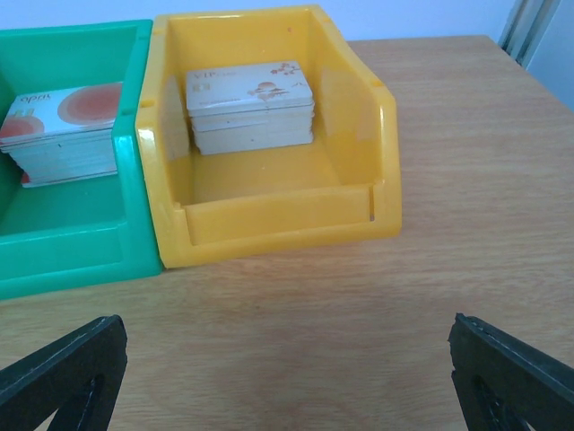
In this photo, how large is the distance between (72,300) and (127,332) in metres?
0.040

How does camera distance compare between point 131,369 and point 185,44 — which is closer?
point 131,369

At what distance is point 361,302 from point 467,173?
0.132 meters

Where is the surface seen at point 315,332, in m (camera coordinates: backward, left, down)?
(-0.171, -0.015, 0.058)

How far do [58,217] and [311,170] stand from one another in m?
0.168

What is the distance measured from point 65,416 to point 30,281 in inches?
4.09

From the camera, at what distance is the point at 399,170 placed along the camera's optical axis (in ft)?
0.556

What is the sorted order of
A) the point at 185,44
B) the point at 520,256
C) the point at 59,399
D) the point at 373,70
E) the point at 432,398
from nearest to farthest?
the point at 59,399
the point at 432,398
the point at 520,256
the point at 185,44
the point at 373,70

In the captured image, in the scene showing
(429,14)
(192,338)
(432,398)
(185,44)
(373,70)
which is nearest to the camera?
(432,398)

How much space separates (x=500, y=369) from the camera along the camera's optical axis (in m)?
0.073

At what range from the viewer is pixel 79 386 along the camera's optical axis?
76 millimetres

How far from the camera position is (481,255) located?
199 mm

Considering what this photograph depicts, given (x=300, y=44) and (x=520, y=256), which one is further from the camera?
(x=300, y=44)

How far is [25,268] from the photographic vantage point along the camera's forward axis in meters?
0.157

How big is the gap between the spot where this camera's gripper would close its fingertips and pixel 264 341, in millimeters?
78

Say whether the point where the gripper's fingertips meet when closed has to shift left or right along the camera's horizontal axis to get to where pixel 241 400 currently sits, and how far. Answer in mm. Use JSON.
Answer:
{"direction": "left", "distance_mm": 19}

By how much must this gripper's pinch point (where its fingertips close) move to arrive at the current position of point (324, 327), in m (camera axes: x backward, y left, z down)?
(-0.077, -0.019, 0.022)

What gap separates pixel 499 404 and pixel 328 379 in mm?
87

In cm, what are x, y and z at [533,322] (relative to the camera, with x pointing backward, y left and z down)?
(-17.1, -12.2, 5.4)

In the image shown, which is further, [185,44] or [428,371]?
[185,44]

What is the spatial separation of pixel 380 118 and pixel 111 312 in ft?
0.544

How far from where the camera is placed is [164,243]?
161mm

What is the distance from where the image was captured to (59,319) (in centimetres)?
17.8

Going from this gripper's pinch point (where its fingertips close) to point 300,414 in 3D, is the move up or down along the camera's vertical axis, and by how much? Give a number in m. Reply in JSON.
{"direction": "down", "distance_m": 0.050}

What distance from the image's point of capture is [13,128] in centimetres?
21.9

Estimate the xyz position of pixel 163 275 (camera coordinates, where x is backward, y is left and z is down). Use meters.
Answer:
(-0.195, 0.067, 0.034)

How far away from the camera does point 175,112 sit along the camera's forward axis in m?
0.205
